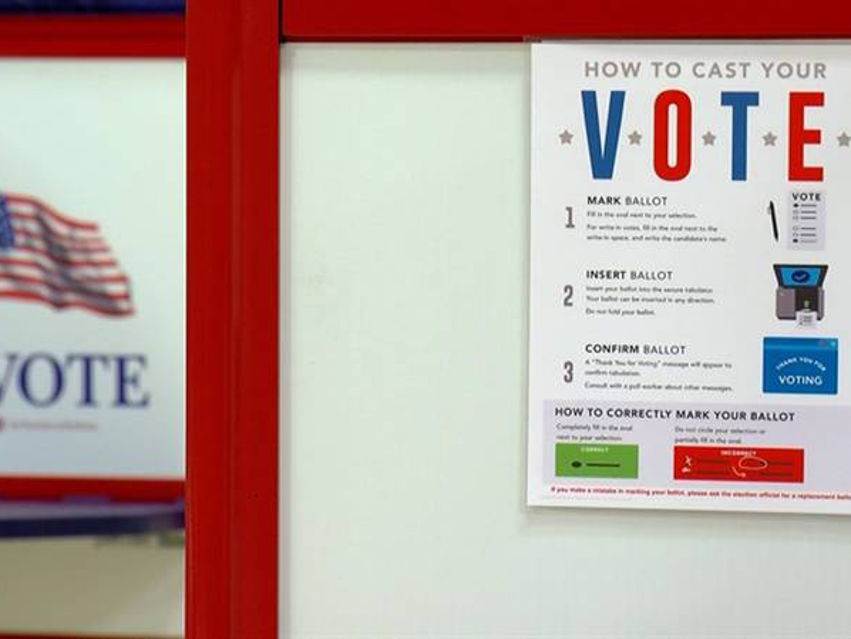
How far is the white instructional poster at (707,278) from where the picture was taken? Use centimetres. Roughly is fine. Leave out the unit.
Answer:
113
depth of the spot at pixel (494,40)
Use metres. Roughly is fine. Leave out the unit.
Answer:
1.13
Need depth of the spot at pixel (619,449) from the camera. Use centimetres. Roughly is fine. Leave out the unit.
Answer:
113
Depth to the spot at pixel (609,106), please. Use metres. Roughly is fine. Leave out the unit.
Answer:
1.13
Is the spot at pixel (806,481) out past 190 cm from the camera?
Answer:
Nope
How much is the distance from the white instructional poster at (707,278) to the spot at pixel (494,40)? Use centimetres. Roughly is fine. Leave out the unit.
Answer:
19
